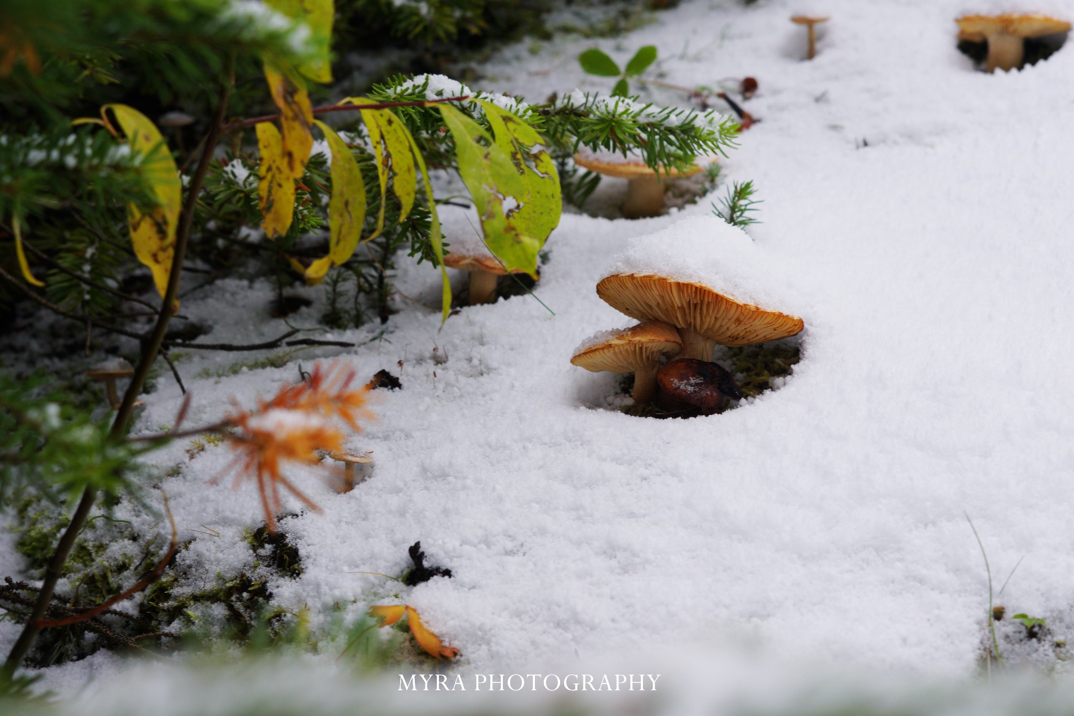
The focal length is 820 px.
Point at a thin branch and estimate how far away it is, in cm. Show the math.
Location: (344, 109)
Edges: (224, 127), (468, 97)
Size in the image = √((468 − 224)² + (127 − 97)²) = 246 px
Physical size ≈ 8.5 cm
Depth = focal length × physical size ÷ size in the image = 820 × 8.5 ÷ 246 = 28.3 cm
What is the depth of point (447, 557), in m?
0.334
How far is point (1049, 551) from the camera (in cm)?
29.6
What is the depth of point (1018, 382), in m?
0.349
